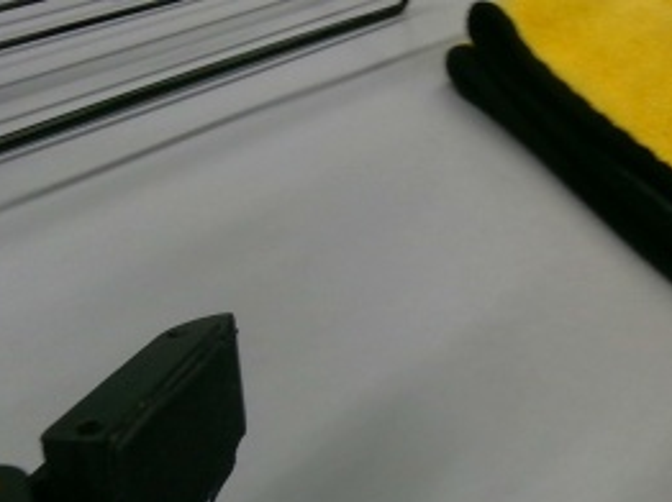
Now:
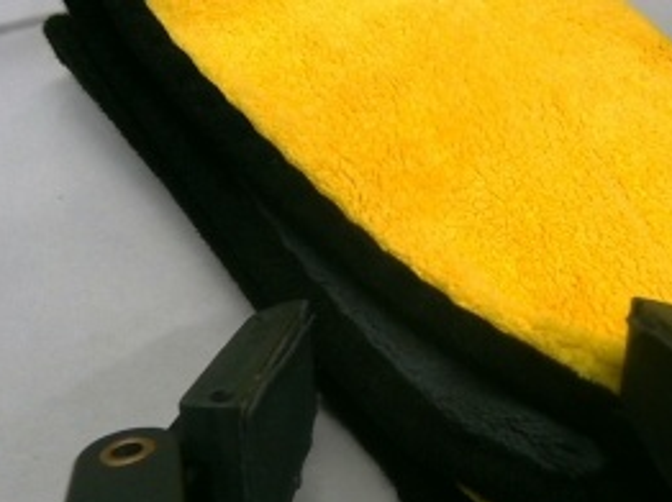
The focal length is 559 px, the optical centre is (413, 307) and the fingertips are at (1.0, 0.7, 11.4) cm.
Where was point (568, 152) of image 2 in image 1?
out of view
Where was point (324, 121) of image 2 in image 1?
[627, 102]
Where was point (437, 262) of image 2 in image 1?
out of view
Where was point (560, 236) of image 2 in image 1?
out of view
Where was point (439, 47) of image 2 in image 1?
out of view
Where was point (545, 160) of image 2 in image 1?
out of view
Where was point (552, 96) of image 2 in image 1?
out of view
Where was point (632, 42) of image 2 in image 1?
out of view
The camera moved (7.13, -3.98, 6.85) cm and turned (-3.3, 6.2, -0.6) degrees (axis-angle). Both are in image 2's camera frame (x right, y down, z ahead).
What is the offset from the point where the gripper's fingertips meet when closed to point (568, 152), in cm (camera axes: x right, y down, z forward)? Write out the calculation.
In image 1: out of view, so can't triangulate
Depth by eye ≈ 14.0 cm
Right of the camera = (x - centre x) * depth / focal length = (568 - 413) * 14.0 / 559 = 3.9 cm
Down from the camera = (y - centre y) * depth / focal length = (152 - 307) * 14.0 / 559 = -3.9 cm
Offset = (right, down, depth) - fingertips = (3.9, -3.9, 14.0) - (1.0, 0.7, 11.4) = (2.9, -4.6, 2.6) cm
Between the fingers? no
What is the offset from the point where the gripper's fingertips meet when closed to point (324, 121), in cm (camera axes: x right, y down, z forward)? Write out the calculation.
In image 1: (627, 102)
Lens distortion: small
Without the rotation = (627, 102) rotated by (3.3, -6.2, 0.6) degrees = (566, 75)
Parallax in x = 566 - 324 = 242 px
Pixels from centre = 566 - 413 = 153 px
Depth = (focal length * move right - pixels from centre * move ahead) / parallax = (559 * 7.13 - 153 * 6.85) / 242 = (3985.67 - 1048.05) / 242 = 2937.62 / 242 = 12.1 cm
Right of the camera = (x - centre x) * depth / focal length = (324 - 413) * 12.1 / 559 = -1.9 cm
Down from the camera = (y - centre y) * depth / focal length = (121 - 307) * 12.1 / 559 = -4.0 cm
Offset = (right, down, depth) - fingertips = (-1.9, -4.0, 12.1) - (1.0, 0.7, 11.4) = (-2.9, -4.7, 0.7) cm
Between the fingers? no
